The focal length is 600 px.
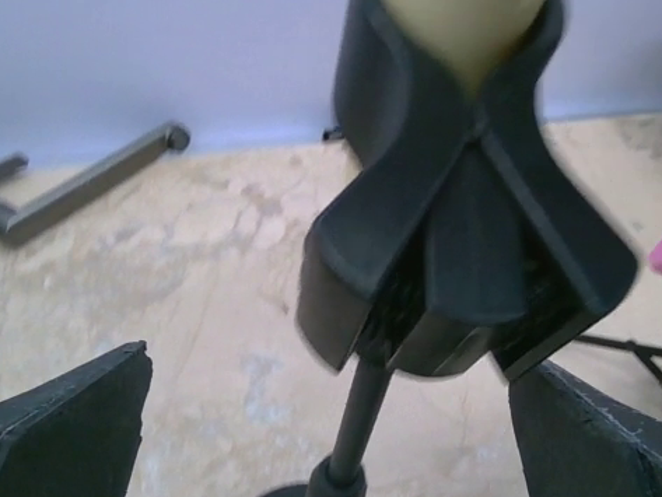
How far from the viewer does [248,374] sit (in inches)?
16.92

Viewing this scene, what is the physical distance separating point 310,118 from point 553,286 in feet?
1.868

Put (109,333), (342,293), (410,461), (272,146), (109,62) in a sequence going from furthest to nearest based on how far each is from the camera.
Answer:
(272,146) > (109,62) > (109,333) > (410,461) > (342,293)

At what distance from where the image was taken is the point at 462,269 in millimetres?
93

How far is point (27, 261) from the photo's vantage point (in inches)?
18.79

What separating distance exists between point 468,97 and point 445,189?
0.019 meters

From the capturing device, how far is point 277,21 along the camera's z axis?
0.558 meters

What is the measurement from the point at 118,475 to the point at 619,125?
0.756 m

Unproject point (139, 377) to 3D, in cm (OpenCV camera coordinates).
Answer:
(-4.5, 3.1, 14.4)

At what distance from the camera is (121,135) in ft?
1.920

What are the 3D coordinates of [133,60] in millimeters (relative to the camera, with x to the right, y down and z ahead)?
(-173, -165, 543)

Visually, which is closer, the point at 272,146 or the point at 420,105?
the point at 420,105

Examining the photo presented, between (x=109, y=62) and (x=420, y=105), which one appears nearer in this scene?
(x=420, y=105)

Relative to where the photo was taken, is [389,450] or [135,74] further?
[135,74]

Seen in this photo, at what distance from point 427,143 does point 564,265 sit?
0.097 ft

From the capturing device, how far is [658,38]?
712 mm

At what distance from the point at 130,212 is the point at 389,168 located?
0.467 metres

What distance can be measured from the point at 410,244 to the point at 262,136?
0.553 meters

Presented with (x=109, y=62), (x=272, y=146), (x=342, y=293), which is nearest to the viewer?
(x=342, y=293)

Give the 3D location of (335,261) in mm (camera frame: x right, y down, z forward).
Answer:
(1, 2, 89)

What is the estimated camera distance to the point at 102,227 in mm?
511

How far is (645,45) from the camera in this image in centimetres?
71.6

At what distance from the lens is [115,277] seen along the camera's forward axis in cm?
47.6
